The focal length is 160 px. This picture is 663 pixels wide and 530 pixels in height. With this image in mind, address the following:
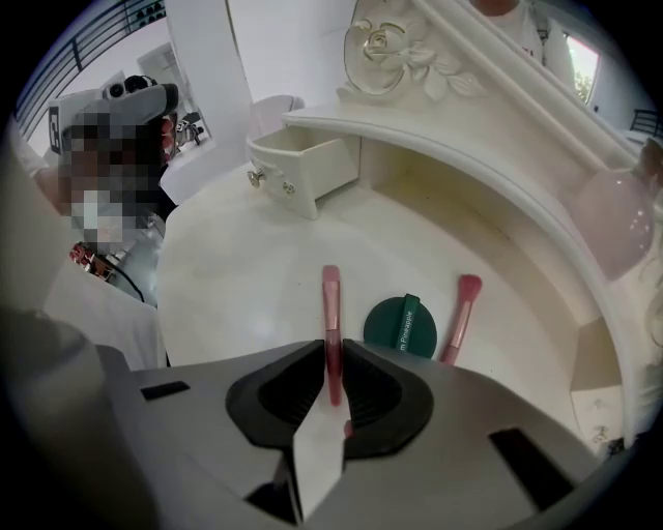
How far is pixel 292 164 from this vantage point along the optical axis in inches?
4.83

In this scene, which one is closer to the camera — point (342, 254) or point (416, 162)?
point (342, 254)

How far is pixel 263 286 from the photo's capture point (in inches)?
5.50

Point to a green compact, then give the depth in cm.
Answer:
(401, 326), 9.9 cm

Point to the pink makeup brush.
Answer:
[329, 294]

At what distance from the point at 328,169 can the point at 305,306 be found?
0.472 feet

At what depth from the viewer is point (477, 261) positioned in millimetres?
131

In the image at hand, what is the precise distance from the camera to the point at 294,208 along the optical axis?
0.18m

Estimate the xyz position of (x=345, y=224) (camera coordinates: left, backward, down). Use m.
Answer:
(-0.014, -0.171, -0.044)

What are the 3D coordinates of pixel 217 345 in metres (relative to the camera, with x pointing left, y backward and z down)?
(0.105, -0.113, 0.074)

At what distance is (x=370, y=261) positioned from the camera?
0.14 meters

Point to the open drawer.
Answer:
(307, 165)

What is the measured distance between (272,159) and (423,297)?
190 millimetres

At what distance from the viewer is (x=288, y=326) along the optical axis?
0.390ft

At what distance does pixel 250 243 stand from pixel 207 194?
229 mm

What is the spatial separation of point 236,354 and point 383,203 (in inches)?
8.81

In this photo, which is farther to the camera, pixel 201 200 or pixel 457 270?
pixel 201 200

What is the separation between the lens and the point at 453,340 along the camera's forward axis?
0.309 ft

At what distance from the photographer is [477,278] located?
11.4 cm

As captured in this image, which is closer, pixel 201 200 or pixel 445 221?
pixel 445 221
